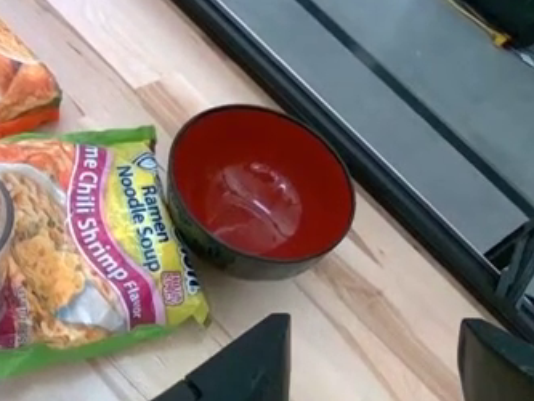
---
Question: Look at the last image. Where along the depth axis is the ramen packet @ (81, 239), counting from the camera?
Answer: 0.278 m from the camera.

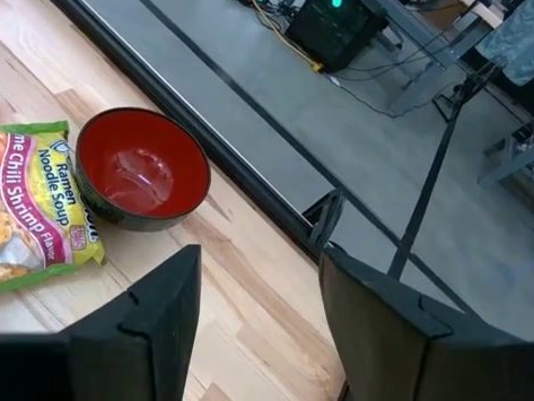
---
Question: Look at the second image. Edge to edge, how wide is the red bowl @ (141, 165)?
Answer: 0.116 m wide.

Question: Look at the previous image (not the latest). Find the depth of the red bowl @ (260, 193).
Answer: Maybe 0.339 m.

